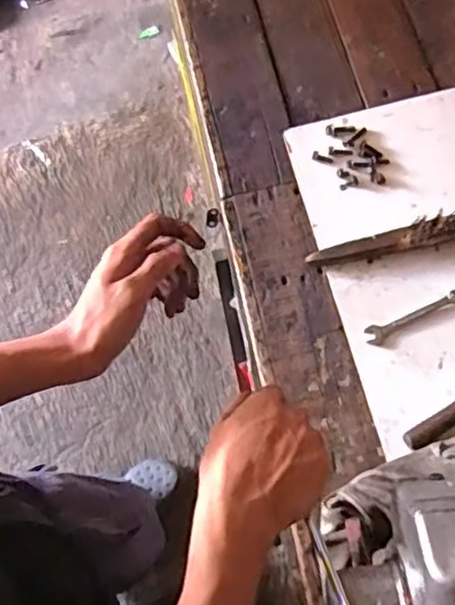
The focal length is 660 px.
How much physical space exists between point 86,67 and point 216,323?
0.853 meters

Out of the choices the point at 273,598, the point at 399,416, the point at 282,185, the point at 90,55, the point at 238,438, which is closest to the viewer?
the point at 238,438

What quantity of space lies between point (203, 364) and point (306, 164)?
69.3 centimetres

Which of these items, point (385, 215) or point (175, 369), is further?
point (175, 369)

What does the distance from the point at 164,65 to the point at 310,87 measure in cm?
93.6

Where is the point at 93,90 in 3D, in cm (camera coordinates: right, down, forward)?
(-36.0, -57.4, 172.7)

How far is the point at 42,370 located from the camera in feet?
1.571

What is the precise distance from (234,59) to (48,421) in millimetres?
875

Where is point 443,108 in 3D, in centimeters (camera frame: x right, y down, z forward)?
(27.3, -24.5, 81.6)

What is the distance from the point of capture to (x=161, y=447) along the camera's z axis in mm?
1357

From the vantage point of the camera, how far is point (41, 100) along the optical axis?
1746 millimetres

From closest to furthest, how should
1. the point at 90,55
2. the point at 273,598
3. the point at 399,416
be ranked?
the point at 399,416
the point at 273,598
the point at 90,55

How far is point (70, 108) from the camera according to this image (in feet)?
5.570

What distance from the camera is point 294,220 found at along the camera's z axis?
0.792m

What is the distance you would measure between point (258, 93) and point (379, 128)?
16.8 cm

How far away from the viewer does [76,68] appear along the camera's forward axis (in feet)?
5.833

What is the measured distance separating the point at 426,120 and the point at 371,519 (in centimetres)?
47.4

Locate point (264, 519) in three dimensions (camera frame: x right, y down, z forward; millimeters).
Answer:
(24, 141, 450)

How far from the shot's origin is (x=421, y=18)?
863 mm

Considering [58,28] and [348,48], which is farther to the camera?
[58,28]

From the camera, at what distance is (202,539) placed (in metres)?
0.440

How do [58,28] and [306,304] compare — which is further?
[58,28]

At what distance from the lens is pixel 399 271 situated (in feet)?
2.480
